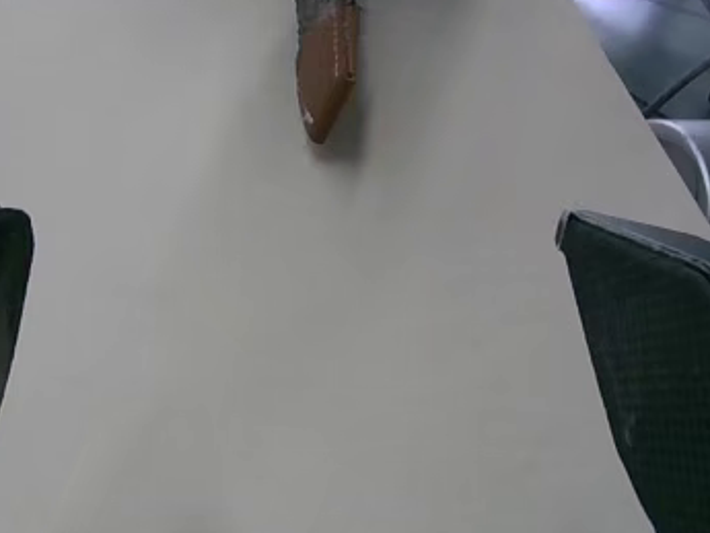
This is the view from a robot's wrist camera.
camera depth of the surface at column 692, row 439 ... 0.081 m
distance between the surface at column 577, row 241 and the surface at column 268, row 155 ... 0.155 m
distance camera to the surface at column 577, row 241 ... 0.105 m
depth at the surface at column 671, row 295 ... 0.083 m
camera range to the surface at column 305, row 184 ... 0.242 m
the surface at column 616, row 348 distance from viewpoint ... 0.096 m
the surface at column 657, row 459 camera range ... 0.087 m
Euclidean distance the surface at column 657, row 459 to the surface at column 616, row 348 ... 0.013 m
